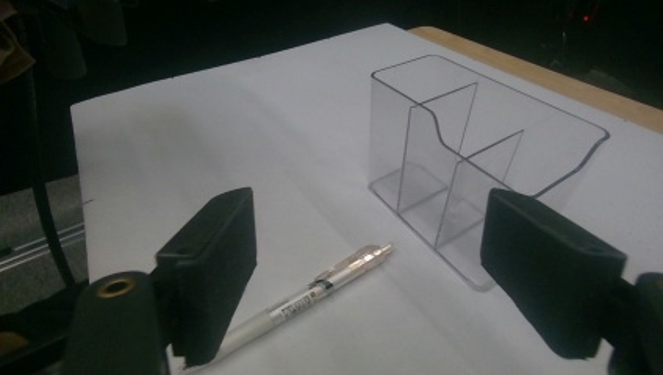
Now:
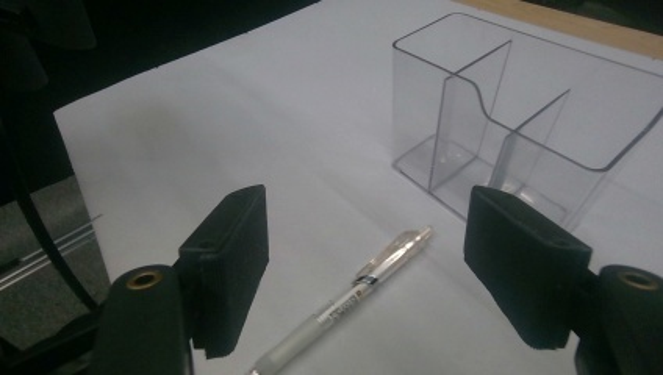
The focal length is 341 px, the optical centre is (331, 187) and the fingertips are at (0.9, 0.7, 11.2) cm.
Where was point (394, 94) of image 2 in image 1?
[372, 119]
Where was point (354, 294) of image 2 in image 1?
[308, 295]
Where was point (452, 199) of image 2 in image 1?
[417, 221]
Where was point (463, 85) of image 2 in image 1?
[424, 113]
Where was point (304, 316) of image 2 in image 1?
[257, 310]
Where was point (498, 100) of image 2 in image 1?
[466, 136]
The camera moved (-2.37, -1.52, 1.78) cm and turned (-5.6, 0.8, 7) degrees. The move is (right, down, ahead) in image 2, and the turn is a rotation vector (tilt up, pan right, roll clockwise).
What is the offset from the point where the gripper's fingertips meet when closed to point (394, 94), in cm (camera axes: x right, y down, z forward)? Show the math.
In image 1: (372, 119)
Lens distortion: small
Without the rotation = (372, 119) rotated by (5.6, -0.8, -7) degrees = (357, 79)
Parallax in x = 357 - 394 = -37 px
Pixels from centre = 357 - 331 = 26 px
Depth = (focal length * move right - pixels from centre * move ahead) / parallax = (341 * (-2.37) - 26 * 1.78) / (-37) = (-808.17 - 46.28) / (-37) = -854.45 / (-37) = 23.1 cm
Right of the camera = (x - centre x) * depth / focal length = (394 - 331) * 23.1 / 341 = 4.3 cm
Down from the camera = (y - centre y) * depth / focal length = (94 - 187) * 23.1 / 341 = -6.3 cm
Offset = (right, down, depth) - fingertips = (4.3, -6.3, 23.1) - (0.9, 0.7, 11.2) = (3.4, -7.0, 11.9) cm
Would closing now pinch that exact spot? no
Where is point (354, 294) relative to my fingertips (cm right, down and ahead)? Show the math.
In image 1: (308, 295)
Lens distortion: small
Without the rotation = (308, 295) rotated by (5.6, -0.8, -7) degrees = (315, 262)
Parallax in x = 315 - 354 = -39 px
Pixels from centre = 315 - 331 = -16 px
Depth = (focal length * move right - pixels from centre * move ahead) / parallax = (341 * (-2.37) - (-16) * 1.78) / (-39) = (-808.17 - (-28.48)) / (-39) = -779.69 / (-39) = 20.0 cm
Right of the camera = (x - centre x) * depth / focal length = (354 - 331) * 20.0 / 341 = 1.3 cm
Down from the camera = (y - centre y) * depth / focal length = (294 - 187) * 20.0 / 341 = 6.3 cm
Offset = (right, down, depth) - fingertips = (1.3, 6.3, 20.0) - (0.9, 0.7, 11.2) = (0.4, 5.6, 8.8) cm
Would closing now pinch that exact spot? no
